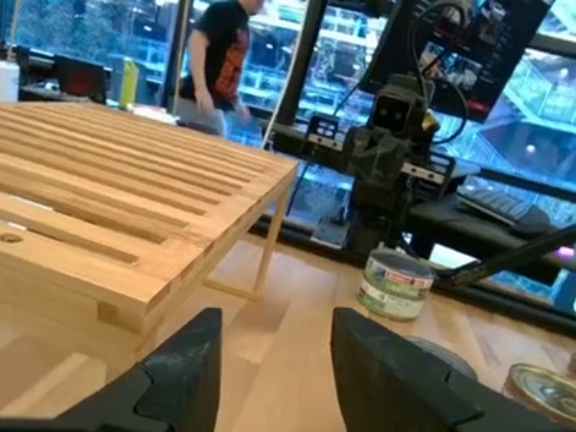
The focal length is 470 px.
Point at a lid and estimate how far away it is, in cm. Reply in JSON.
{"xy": [552, 395], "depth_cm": 41.4}
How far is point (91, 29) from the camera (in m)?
3.469
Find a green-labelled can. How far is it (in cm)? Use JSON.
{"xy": [397, 278], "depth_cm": 57.2}
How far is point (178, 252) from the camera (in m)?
0.181
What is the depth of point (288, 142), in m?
1.187
